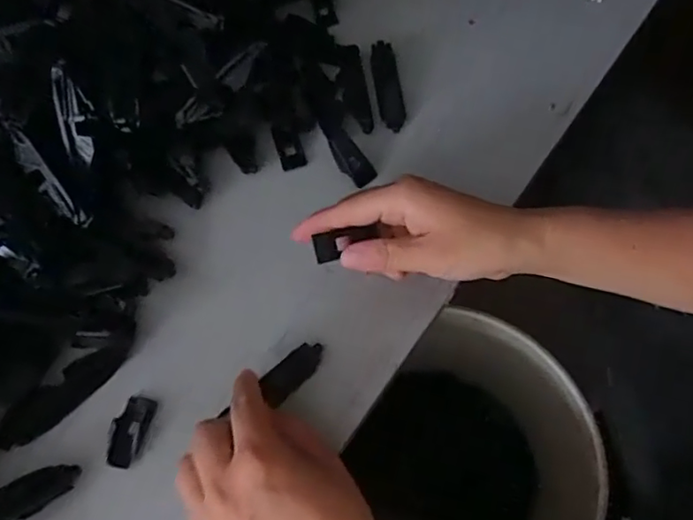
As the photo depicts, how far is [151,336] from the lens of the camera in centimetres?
38.3

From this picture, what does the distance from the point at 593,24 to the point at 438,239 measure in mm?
279

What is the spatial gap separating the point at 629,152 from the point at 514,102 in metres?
0.140

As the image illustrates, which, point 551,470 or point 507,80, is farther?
point 551,470

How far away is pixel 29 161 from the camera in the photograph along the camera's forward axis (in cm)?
37.1

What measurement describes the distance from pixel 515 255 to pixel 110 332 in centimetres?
24.9

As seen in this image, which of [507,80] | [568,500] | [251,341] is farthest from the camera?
[568,500]

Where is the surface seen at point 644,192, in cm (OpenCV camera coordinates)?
(27.0, -6.1, 50.7)

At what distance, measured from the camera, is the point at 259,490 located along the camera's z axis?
280mm

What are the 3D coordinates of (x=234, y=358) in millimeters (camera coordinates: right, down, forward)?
(-72, 64, 378)

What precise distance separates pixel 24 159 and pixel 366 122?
226 mm

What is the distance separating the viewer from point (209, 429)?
31.2cm

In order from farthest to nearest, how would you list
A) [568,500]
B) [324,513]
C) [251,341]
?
[568,500] > [251,341] > [324,513]

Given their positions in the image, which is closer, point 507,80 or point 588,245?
point 588,245

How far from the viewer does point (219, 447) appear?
0.303 meters

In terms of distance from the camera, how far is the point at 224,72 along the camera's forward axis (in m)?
0.399

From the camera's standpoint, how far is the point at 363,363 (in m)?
0.366

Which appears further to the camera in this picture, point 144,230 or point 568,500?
point 568,500

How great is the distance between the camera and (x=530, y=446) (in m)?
0.803

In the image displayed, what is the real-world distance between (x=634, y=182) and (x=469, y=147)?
18.3 cm

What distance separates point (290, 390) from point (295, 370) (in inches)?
0.49

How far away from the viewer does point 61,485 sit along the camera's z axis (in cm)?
34.9

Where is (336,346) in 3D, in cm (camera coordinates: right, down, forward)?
(-0.6, 5.5, 37.0)
